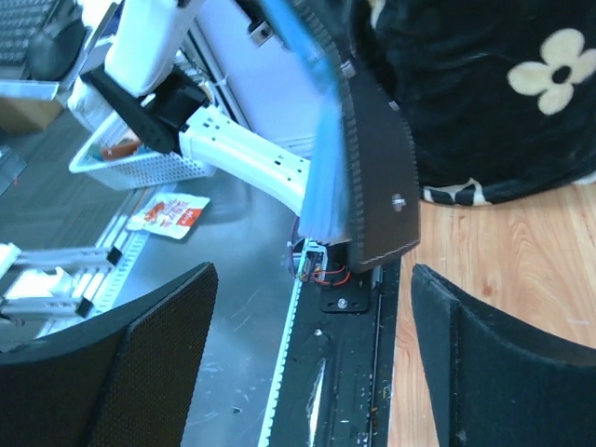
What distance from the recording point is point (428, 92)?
0.506 meters

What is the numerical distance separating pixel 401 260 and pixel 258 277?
226 millimetres

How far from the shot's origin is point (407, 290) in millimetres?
543

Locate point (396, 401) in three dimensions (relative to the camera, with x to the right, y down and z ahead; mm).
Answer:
(113, 205, 452)

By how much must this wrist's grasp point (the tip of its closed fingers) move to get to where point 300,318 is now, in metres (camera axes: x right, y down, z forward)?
(-0.002, 0.114, 0.417)

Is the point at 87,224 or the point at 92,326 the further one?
the point at 87,224

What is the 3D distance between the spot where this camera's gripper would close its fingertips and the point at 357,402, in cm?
37.6

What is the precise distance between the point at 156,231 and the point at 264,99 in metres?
0.331

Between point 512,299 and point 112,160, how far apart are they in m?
0.789

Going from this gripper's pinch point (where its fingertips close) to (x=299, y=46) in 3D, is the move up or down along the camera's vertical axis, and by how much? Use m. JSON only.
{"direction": "up", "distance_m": 0.091}

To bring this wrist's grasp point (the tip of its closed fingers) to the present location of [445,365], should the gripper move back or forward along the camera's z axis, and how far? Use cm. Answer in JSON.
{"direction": "back", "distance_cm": 4.6}

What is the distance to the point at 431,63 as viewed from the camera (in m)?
0.470

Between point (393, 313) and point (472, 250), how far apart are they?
0.145m

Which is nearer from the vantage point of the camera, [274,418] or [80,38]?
[274,418]

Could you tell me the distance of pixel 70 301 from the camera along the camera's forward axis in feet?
2.357

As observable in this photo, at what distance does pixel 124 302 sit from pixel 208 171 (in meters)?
0.309

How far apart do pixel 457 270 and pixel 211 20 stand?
22.67 inches

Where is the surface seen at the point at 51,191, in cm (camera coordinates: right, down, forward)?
(-171.8, -22.6, 293.1)

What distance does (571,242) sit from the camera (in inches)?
19.69

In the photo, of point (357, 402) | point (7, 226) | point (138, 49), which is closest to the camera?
point (138, 49)

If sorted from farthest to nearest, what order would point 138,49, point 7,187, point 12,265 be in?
point 7,187
point 12,265
point 138,49

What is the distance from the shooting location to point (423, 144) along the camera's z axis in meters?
0.567

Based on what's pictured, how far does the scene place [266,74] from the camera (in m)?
0.753

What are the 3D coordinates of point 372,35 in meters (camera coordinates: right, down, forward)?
(0.102, -0.254, 0.531)

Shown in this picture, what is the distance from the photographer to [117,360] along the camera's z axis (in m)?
0.084

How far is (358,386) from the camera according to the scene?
1.571 feet

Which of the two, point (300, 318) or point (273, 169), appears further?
point (300, 318)
